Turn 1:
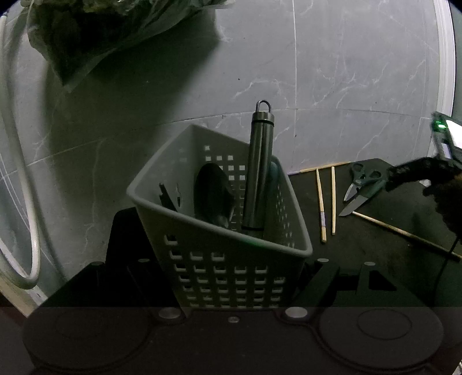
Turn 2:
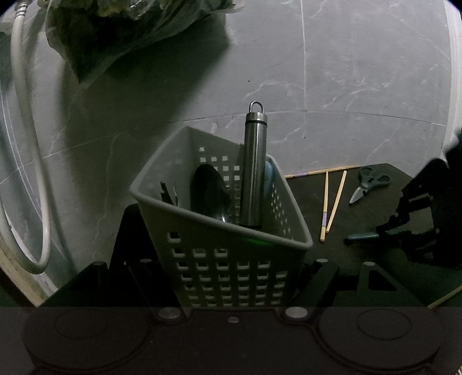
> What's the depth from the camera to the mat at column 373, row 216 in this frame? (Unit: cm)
Roughly 32 cm from the viewpoint.
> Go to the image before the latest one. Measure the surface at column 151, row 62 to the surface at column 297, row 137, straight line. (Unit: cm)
That's roughly 30 cm.
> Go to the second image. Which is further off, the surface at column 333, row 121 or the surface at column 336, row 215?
The surface at column 333, row 121 is the more distant one.
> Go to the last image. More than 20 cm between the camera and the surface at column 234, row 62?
yes
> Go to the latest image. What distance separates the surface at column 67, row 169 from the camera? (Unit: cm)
Approximately 30 cm.
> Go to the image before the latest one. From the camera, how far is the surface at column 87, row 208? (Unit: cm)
Approximately 32 cm.
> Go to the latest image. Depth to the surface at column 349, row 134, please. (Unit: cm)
Estimated at 42 cm.
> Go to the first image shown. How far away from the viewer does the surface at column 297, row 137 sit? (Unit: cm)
I'd say 40 cm.
